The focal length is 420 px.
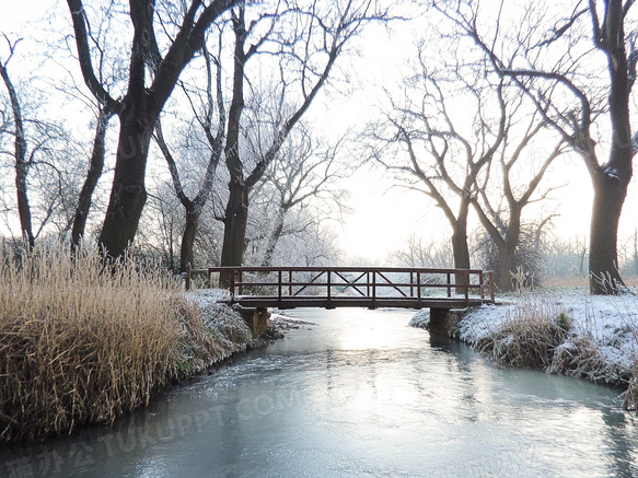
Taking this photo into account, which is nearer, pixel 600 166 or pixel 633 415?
pixel 633 415

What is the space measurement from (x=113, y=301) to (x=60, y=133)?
29.8ft

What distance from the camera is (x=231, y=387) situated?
5637 mm

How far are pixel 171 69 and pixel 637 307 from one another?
8.14 metres

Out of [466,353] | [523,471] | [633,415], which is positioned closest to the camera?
[523,471]

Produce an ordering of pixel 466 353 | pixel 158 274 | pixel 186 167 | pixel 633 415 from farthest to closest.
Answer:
1. pixel 186 167
2. pixel 466 353
3. pixel 158 274
4. pixel 633 415

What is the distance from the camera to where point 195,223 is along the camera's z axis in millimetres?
12479

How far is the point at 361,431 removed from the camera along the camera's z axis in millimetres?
3974

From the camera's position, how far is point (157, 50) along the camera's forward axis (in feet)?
25.3

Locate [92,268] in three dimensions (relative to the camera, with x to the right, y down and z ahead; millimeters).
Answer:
(-2279, 301, 4428)

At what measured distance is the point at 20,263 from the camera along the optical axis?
5385mm

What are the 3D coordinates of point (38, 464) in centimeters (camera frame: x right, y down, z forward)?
(-209, 170, 332)

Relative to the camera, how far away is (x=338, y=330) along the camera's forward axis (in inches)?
450

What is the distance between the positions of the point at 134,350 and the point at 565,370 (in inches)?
222

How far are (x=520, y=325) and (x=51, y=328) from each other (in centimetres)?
640

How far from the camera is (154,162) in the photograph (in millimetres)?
16697

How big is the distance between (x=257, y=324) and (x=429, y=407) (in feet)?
18.5

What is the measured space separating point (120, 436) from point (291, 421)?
1.55 metres

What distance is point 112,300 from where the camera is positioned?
14.2 feet

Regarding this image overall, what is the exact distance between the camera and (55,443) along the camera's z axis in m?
3.68

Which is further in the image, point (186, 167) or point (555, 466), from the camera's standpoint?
point (186, 167)

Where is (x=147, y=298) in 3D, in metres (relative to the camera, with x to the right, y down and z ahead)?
(-1.94, 0.68, 4.93)

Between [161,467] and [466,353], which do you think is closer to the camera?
[161,467]
